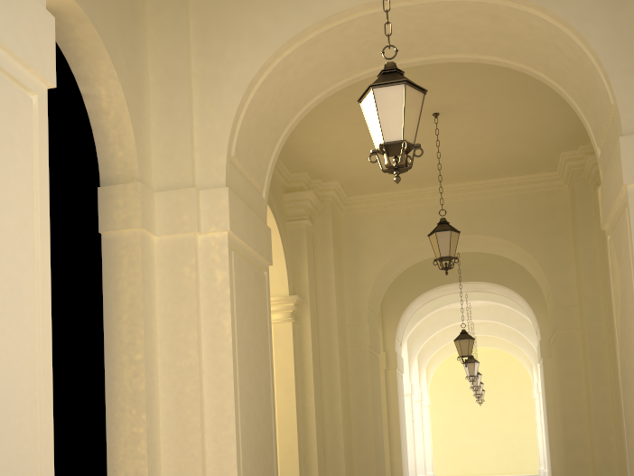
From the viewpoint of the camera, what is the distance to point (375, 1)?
7930 millimetres

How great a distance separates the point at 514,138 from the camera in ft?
45.5

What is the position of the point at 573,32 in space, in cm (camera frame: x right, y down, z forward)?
(229, -180, 748)

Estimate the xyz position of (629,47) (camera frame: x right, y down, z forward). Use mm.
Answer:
(2716, -1622, 7250)

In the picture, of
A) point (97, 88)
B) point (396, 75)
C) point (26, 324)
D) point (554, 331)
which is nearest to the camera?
point (26, 324)

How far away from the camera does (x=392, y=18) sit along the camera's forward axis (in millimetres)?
8242

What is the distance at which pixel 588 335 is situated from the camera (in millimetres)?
13824

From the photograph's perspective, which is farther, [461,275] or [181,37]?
[461,275]

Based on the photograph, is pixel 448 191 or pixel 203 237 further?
pixel 448 191

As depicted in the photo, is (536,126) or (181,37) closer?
(181,37)

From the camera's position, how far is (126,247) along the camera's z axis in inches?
292

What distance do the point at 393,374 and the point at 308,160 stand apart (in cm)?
759

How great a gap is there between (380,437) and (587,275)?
17.3 feet

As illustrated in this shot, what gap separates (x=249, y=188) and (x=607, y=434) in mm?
8413

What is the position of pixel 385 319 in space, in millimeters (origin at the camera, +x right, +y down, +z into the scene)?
(1754, 2075, 20288)

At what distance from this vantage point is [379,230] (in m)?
16.2

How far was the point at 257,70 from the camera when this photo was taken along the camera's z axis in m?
8.01

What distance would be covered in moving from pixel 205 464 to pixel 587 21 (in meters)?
5.23

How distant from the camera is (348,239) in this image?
16.3 m

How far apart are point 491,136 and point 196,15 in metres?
6.84

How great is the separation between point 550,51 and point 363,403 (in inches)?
351

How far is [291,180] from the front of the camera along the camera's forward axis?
14965 mm

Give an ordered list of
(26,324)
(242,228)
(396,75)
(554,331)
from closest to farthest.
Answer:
(26,324), (396,75), (242,228), (554,331)
